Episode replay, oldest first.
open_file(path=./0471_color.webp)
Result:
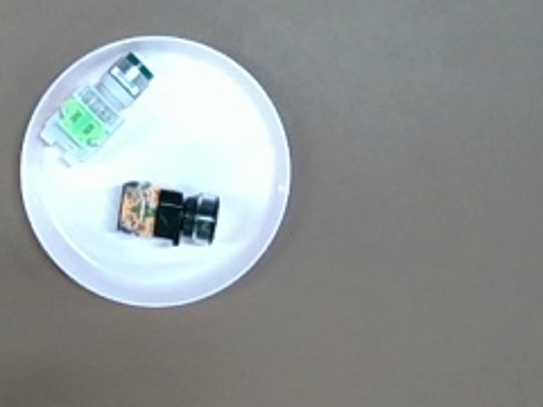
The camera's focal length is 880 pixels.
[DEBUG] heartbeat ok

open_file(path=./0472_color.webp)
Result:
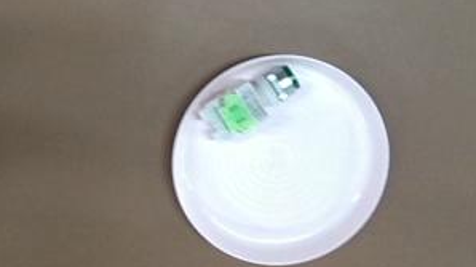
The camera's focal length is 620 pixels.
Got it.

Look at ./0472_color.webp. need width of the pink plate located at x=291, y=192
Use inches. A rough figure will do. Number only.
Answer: 7
